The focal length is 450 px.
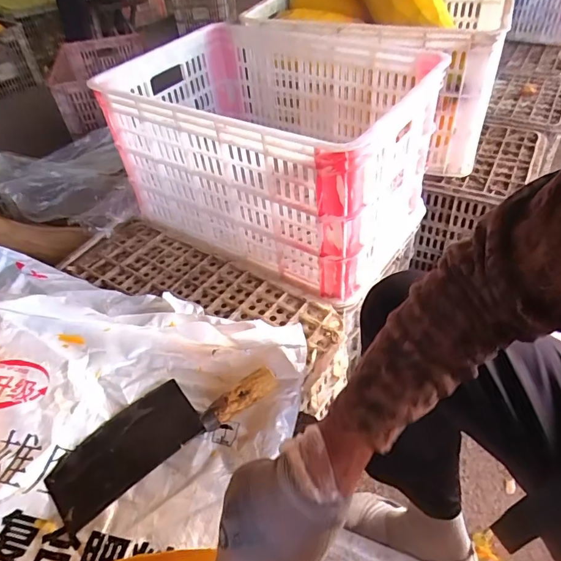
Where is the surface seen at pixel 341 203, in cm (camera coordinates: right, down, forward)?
(8.4, -10.6, 60.5)

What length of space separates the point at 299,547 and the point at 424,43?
811 millimetres

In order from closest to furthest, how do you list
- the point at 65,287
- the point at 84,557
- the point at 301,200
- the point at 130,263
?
1. the point at 84,557
2. the point at 301,200
3. the point at 65,287
4. the point at 130,263

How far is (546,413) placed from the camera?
1.527 feet

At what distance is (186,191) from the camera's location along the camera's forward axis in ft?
2.615

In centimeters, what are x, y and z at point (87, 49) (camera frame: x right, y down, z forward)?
(-74.3, -89.3, 171.4)

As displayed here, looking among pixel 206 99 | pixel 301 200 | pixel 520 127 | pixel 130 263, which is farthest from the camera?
pixel 520 127

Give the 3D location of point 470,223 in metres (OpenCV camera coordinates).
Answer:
(0.421, -0.127, 0.978)

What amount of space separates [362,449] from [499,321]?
0.463 ft

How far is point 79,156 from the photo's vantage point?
102.6 centimetres

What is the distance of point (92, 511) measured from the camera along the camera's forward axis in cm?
48.2

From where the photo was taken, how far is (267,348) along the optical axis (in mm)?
566

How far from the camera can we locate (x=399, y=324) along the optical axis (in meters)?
0.363

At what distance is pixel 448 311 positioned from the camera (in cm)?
34.9

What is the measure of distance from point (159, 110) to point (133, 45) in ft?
5.299

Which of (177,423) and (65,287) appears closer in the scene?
(177,423)

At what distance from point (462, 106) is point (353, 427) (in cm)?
74.0

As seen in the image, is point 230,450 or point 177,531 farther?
point 230,450

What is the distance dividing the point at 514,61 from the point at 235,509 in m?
1.616

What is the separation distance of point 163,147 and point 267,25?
1.099ft

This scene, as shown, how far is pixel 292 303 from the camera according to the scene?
0.721m

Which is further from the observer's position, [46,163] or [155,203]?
[46,163]

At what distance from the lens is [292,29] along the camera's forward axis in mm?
827
